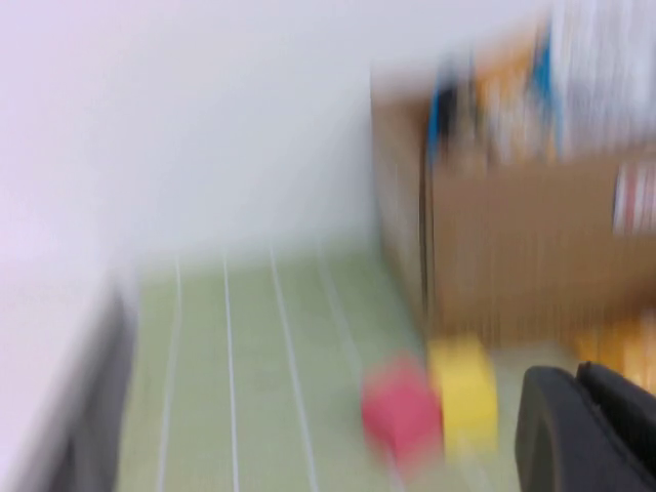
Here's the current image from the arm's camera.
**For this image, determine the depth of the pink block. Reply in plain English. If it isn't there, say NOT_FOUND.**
Its depth is about 393 mm.

